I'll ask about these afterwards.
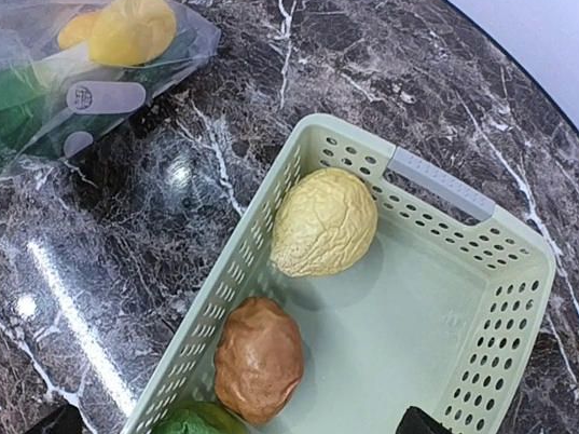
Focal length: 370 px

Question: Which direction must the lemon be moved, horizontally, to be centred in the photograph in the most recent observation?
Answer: right

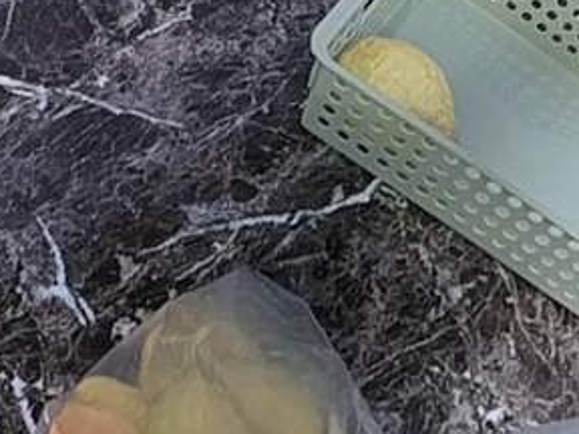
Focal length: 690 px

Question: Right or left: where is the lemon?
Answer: right

